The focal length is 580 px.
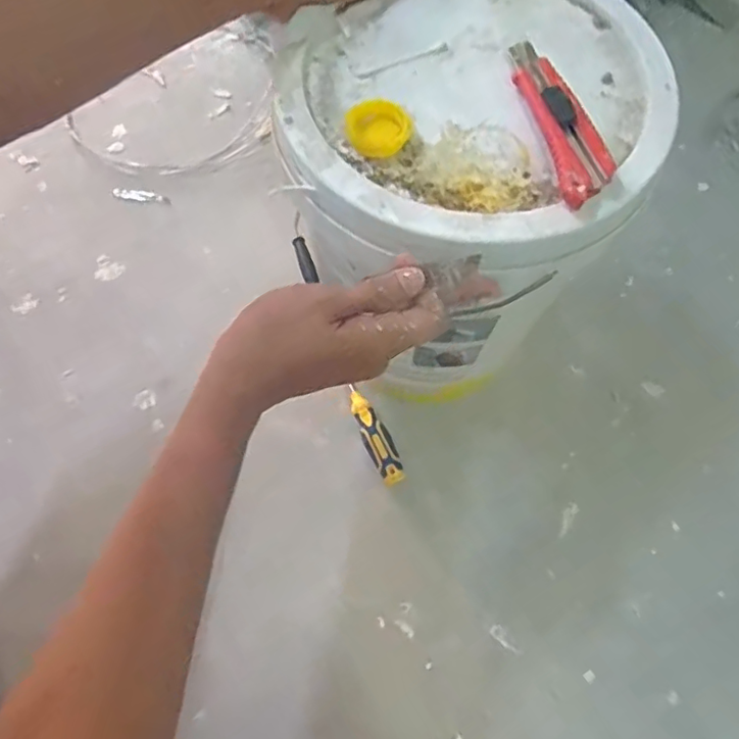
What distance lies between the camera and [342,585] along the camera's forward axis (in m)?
0.65

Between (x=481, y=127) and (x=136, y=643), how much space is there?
0.38m

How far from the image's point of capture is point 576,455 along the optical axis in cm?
69.4

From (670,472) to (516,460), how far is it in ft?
0.58

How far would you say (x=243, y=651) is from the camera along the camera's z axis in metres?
0.62

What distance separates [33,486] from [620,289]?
76.7 cm

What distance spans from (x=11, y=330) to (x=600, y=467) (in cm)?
75.4

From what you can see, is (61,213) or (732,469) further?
(61,213)

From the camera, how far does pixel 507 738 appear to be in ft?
1.92

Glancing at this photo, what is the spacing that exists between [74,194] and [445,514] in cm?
66.8

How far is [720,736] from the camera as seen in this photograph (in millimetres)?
624

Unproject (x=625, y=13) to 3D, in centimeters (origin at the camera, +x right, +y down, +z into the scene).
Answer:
(19.6, -27.2, 44.5)

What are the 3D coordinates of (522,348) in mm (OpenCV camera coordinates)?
(188, -26, 719)

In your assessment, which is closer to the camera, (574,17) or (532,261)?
(532,261)

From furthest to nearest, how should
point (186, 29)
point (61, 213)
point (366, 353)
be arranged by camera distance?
point (61, 213) → point (186, 29) → point (366, 353)

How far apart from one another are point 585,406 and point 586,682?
0.30m

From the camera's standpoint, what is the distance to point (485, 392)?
713mm

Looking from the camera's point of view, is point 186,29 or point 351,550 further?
point 351,550

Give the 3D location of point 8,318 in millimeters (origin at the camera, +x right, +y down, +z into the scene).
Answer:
(-466, -65, 752)

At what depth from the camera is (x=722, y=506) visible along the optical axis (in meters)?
0.67

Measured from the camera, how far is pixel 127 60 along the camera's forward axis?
36.0 cm

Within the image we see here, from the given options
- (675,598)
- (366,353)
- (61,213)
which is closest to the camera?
(366,353)

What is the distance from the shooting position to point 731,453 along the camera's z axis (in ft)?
2.25
